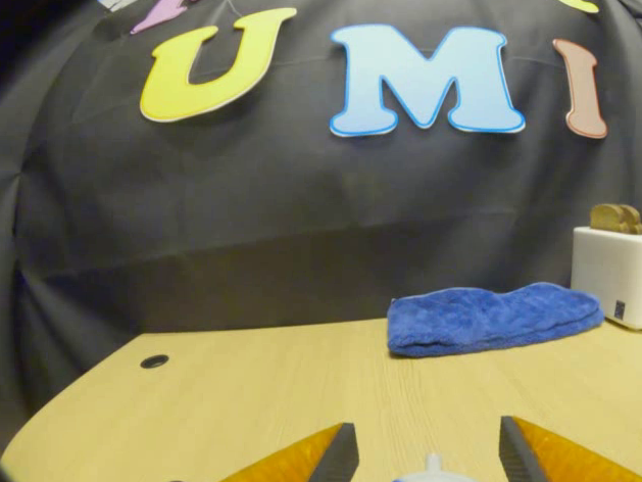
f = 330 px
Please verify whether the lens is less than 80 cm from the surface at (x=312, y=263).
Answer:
Yes.
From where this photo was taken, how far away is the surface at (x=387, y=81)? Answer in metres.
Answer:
About 0.565 m from the camera.
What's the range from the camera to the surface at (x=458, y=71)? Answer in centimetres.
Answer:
53.9 cm or so.
